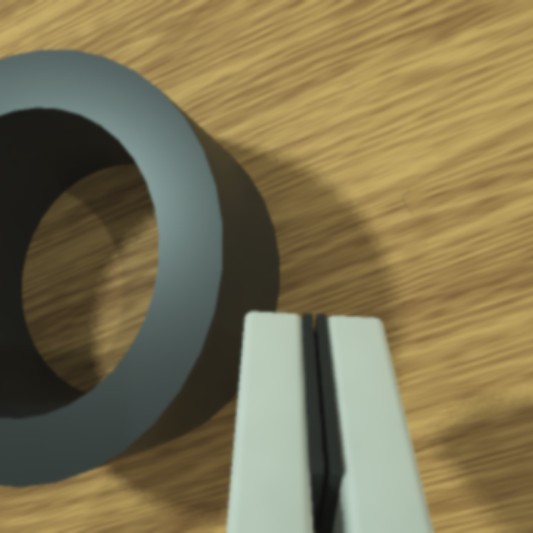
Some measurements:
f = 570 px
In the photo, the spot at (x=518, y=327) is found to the right of the gripper.
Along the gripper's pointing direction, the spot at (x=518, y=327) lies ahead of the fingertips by 33 millimetres.
